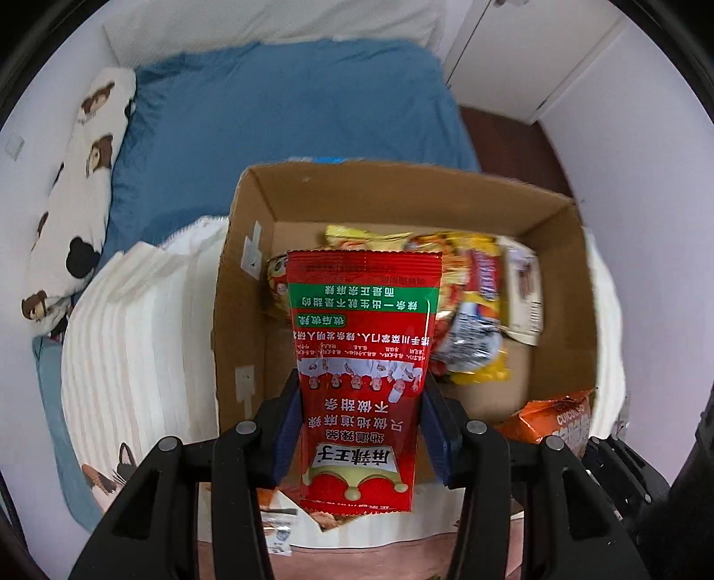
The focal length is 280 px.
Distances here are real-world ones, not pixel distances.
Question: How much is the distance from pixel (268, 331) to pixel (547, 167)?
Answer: It comes to 192.1cm.

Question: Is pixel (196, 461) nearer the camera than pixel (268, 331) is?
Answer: yes

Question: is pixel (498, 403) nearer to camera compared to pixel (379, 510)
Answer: no

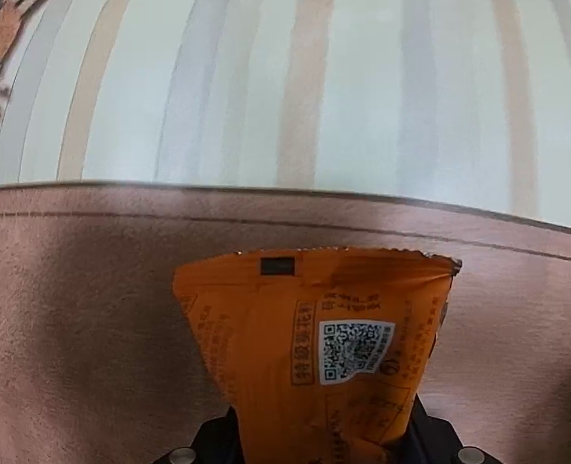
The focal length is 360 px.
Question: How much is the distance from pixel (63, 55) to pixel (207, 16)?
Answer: It comes to 6.7cm.

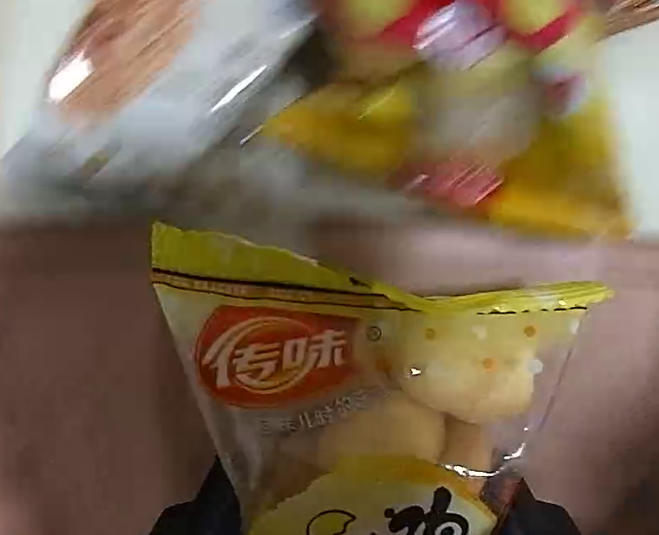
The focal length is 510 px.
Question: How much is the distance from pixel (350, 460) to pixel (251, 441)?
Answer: It comes to 1.7cm.

